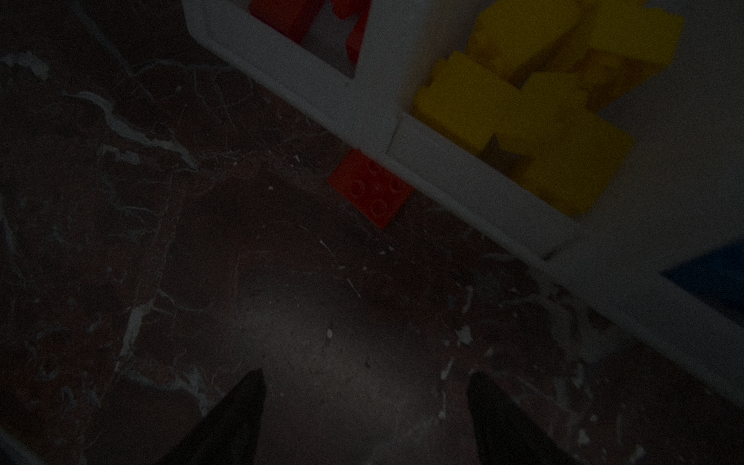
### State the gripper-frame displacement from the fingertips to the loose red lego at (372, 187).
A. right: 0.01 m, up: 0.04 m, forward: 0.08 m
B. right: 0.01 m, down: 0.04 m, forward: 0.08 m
A

